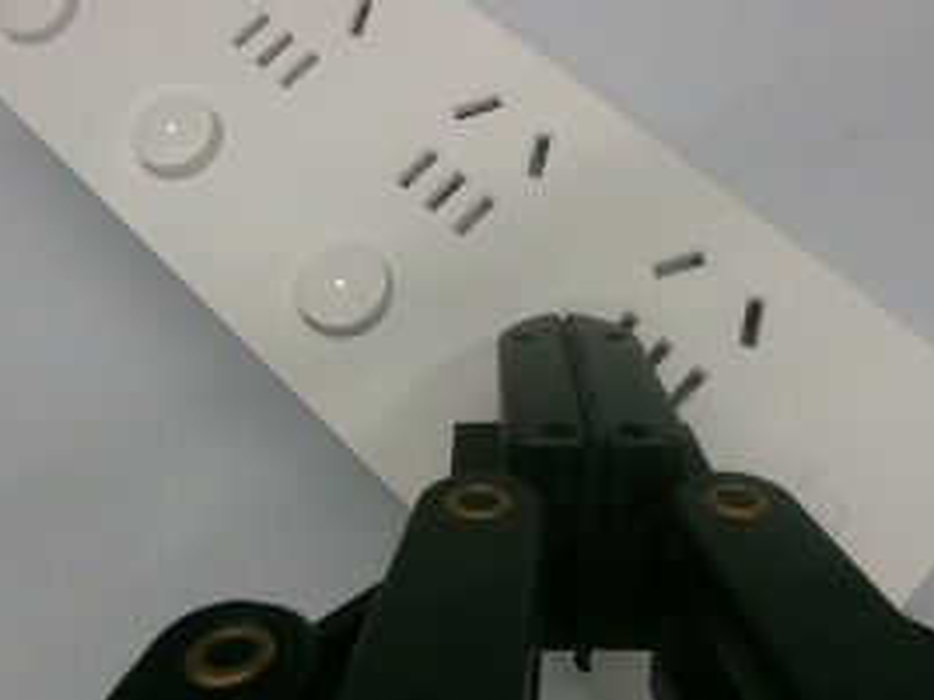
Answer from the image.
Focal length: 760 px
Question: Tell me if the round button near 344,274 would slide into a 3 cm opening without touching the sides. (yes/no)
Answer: yes

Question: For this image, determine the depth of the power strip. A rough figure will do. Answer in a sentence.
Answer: The camera is 13 cm from the power strip.

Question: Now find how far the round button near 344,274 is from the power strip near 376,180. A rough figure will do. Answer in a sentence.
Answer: They're about 2 cm apart.

